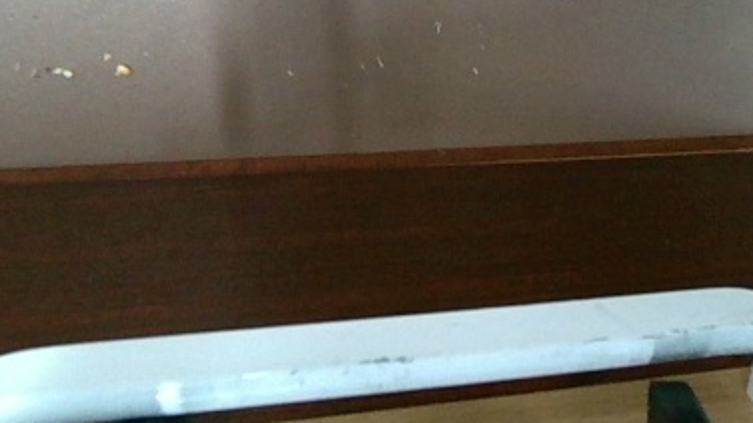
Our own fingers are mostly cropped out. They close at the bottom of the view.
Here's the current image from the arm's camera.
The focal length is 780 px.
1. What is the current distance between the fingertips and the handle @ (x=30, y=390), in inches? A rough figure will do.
3
